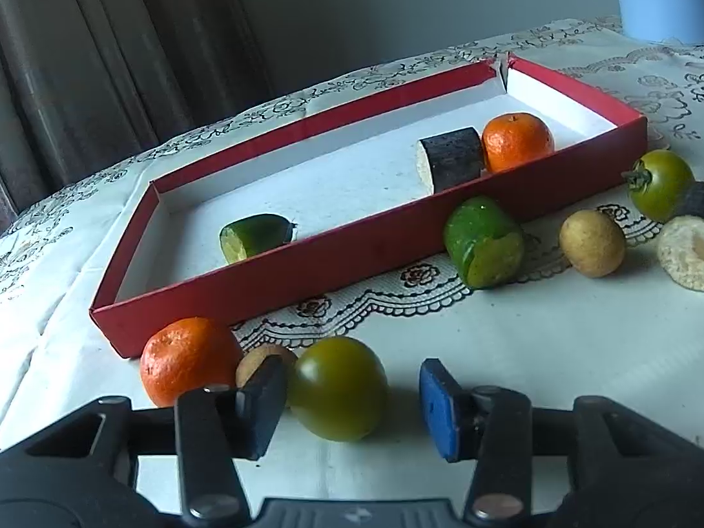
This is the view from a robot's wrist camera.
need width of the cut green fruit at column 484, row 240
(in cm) ~3.1 cm.
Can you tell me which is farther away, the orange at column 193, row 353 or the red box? The red box.
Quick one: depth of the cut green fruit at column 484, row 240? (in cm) ~18.7 cm.
